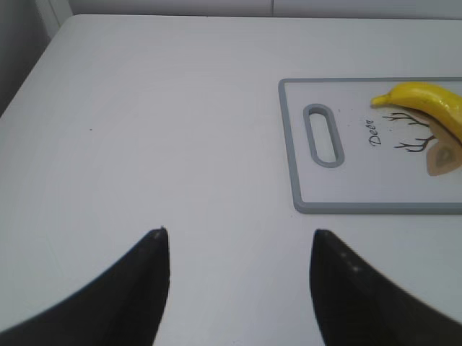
Input: Estimate the left/right move needed to align the gripper with the board located at [390, 160].
(A) 187 mm left
(B) 187 mm right
Output: B
Input: Would a 700 mm advance of the TCP along its approach vector fall short of the board located at [390, 160]?
(A) Yes
(B) No
Output: B
